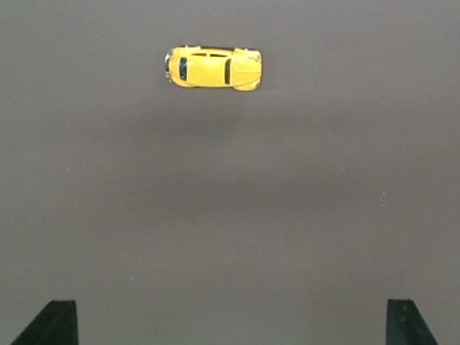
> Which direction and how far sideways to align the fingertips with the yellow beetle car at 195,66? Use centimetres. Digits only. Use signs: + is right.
-6.9
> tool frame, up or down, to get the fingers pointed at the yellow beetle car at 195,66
up
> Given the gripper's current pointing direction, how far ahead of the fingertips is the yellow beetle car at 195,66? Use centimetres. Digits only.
42.5
